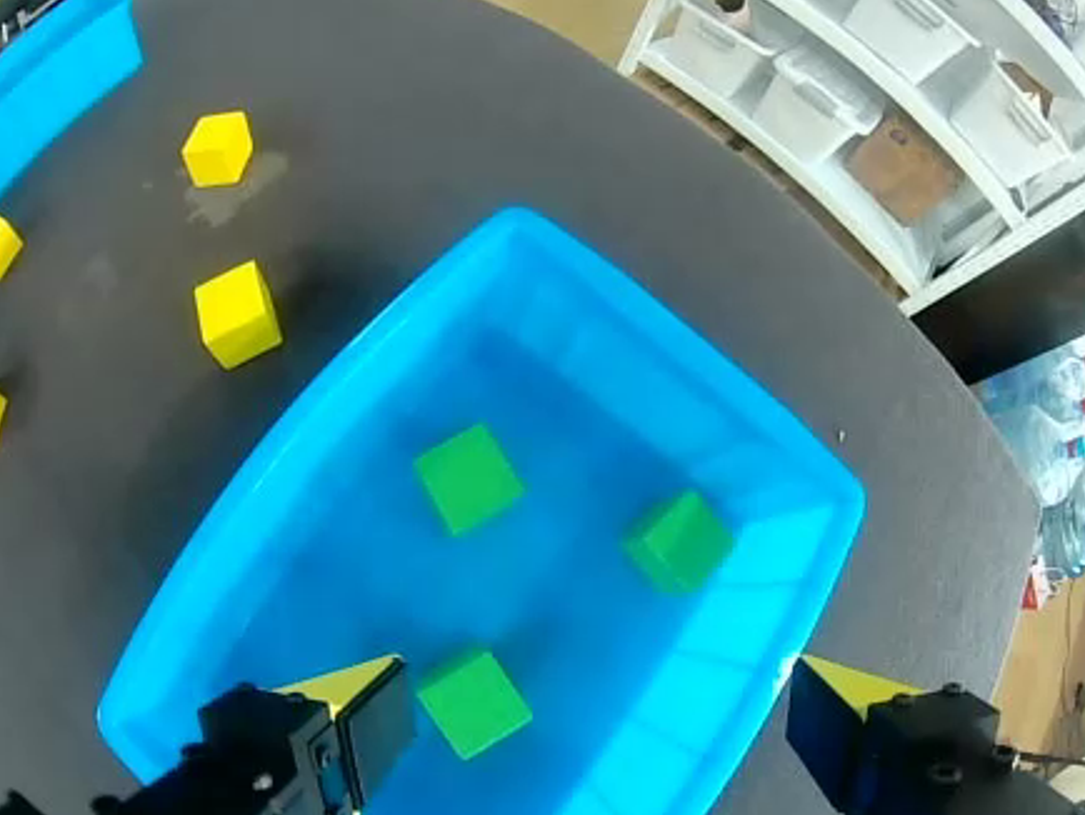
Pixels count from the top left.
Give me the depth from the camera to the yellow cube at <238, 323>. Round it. 16 centimeters
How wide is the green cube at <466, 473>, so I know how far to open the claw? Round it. 3 centimeters
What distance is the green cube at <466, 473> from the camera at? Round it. 17 centimeters
